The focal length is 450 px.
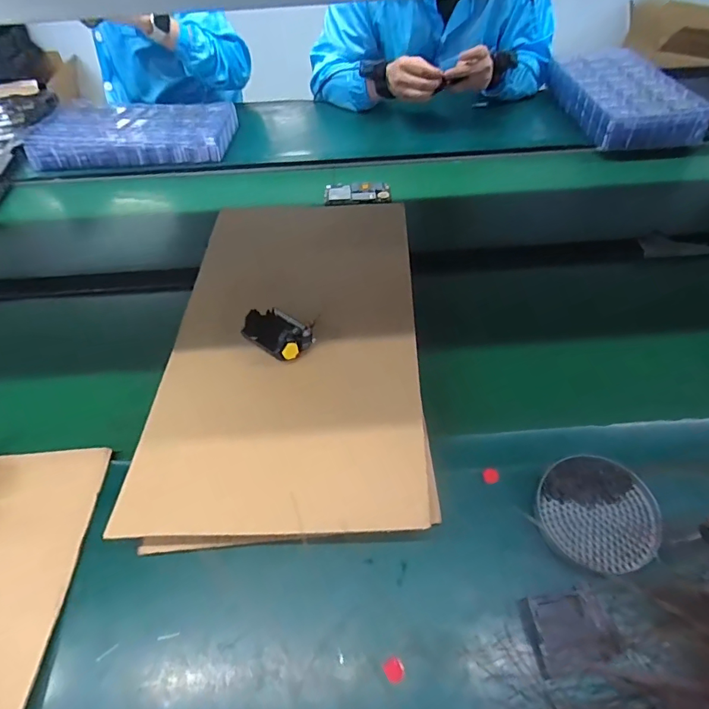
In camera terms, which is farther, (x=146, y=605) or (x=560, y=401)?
(x=560, y=401)

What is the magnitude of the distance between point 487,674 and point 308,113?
1.216 m

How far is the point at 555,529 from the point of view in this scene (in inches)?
16.80

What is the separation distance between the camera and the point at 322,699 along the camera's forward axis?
1.253 feet

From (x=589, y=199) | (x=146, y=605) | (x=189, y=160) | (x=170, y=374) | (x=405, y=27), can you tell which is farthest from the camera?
(x=405, y=27)

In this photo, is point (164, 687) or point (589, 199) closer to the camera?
point (164, 687)

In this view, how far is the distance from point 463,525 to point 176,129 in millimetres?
969

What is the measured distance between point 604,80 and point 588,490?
3.200 ft

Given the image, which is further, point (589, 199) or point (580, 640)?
point (589, 199)

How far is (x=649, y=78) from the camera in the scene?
3.245ft

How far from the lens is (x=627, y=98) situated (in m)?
0.917

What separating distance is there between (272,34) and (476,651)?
4.515 feet

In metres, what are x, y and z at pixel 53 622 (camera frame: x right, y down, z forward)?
(-0.275, 0.247, 0.435)

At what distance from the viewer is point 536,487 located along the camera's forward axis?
0.452 metres

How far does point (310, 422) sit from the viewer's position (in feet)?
1.545

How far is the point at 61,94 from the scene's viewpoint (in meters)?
2.135

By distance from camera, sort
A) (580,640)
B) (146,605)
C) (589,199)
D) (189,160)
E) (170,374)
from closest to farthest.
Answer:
(580,640)
(146,605)
(170,374)
(589,199)
(189,160)

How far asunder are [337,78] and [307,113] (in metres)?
0.128

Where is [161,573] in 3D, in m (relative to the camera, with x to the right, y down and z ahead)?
(-0.183, 0.210, 0.446)

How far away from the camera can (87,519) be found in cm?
49.4

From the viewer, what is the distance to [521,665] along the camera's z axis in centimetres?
37.1

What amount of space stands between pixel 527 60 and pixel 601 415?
92.1 centimetres

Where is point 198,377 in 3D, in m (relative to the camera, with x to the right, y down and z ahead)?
(-0.173, 0.026, 0.520)
